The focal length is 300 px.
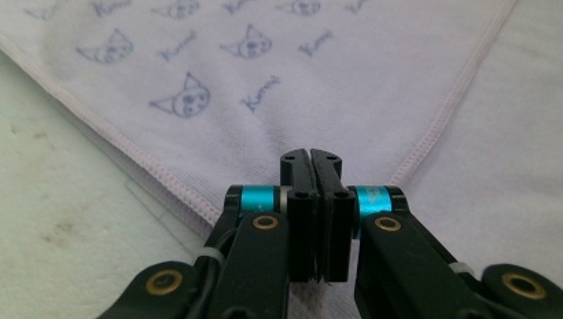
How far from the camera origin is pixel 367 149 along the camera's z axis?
144 mm

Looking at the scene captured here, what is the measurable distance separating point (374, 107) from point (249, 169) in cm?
7.9

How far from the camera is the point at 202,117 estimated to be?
149 mm

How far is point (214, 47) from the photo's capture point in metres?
0.175

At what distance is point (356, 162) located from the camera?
0.131m

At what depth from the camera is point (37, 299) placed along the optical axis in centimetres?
10.4

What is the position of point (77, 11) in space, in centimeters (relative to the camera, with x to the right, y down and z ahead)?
(-12.7, -9.2, 18.3)

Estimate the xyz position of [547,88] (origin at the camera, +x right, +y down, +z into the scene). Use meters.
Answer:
(0.153, -0.041, 0.172)

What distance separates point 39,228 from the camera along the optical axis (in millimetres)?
117

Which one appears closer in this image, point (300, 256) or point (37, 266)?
point (300, 256)

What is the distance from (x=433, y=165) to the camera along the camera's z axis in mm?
141

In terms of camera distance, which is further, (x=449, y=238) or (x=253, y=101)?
(x=253, y=101)

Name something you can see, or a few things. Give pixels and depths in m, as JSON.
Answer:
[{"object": "pale lilac towel", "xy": [276, 79], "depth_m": 0.165}]

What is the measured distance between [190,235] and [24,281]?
0.061 m

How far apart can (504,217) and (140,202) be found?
0.511 feet

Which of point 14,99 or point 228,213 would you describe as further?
point 14,99

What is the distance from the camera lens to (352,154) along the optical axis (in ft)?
0.448

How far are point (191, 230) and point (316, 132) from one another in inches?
2.77
